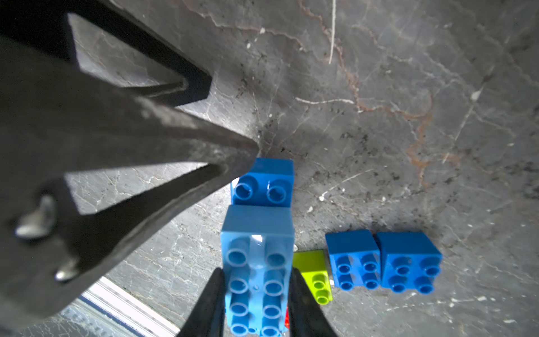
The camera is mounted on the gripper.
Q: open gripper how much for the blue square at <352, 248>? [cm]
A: Approx. 3.2 cm.
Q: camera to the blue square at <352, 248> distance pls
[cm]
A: Approx. 12.9 cm.
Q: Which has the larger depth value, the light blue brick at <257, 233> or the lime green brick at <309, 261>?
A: The lime green brick.
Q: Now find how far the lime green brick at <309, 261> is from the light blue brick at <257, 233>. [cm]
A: Approx. 8.6 cm.
